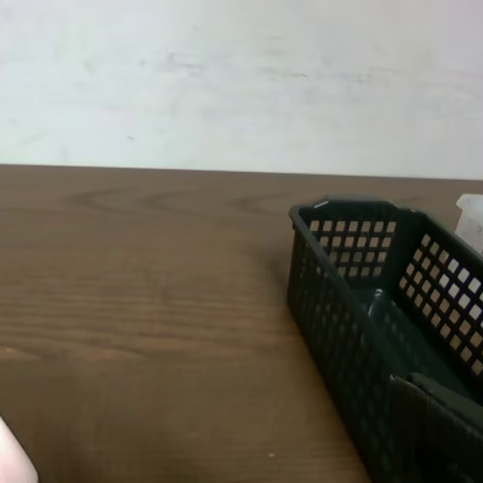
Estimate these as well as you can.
- sideways move to the perforated bin seen at (407, 307) (millimetres): right by 198
- jaw tips to the white fork seen at (7, 463) forward along the approach axis (millimetres): 91
- Up/down to aim the jaws at the white fork seen at (7, 463) (camera frame): down
- the white fork seen at (7, 463) horizontal offset from tool tip (millimetres): left by 97
- the perforated bin seen at (407, 307) approach depth from the jaw tips (millimetres): 246
